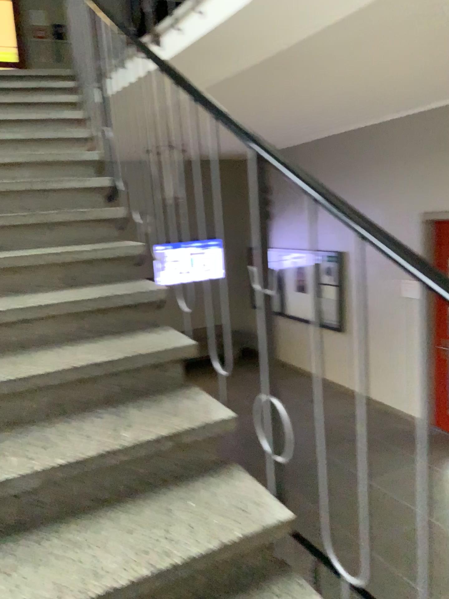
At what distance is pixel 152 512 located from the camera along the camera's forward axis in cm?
129

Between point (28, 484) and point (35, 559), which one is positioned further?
point (28, 484)

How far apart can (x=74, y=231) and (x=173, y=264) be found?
81 cm

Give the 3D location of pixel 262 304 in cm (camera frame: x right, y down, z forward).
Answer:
(10, 3, 129)

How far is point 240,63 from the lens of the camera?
3.10 m

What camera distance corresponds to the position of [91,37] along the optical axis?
2814 mm

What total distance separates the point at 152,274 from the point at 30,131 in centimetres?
184

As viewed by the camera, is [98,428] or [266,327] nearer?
[266,327]

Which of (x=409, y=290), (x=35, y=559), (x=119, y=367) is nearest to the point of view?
(x=409, y=290)

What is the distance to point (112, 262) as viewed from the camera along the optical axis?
7.22ft

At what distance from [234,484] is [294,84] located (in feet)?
9.87

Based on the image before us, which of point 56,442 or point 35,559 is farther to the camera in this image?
point 56,442

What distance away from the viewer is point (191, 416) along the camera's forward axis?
150cm

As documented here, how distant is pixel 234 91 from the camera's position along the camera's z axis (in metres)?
3.69

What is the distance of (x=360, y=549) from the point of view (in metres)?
1.13

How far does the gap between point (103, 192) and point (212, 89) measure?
148cm

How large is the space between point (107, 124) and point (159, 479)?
2.05 metres

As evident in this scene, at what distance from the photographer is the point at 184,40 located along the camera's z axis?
3.02 m

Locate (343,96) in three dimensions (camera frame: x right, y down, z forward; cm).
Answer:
(97, -159, 402)

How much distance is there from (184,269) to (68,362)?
1.63ft

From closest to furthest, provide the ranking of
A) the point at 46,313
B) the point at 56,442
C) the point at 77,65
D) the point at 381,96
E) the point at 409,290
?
the point at 409,290 → the point at 56,442 → the point at 46,313 → the point at 77,65 → the point at 381,96

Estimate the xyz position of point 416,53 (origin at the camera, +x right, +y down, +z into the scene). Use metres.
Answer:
(1.19, -1.48, 3.09)

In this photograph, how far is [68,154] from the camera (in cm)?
290
